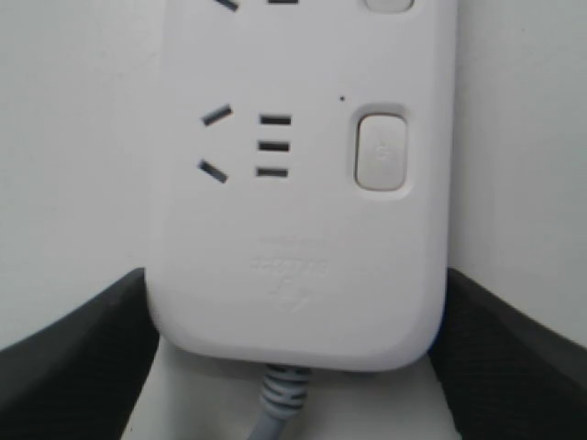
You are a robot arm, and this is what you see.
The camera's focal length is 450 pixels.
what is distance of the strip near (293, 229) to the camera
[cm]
10.3 cm
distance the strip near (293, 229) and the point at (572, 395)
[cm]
5.9 cm
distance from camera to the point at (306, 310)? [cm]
10.0 cm
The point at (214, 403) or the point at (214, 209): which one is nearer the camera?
the point at (214, 209)
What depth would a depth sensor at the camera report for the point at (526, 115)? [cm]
12.7 cm
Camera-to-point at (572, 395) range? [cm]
6.5 cm
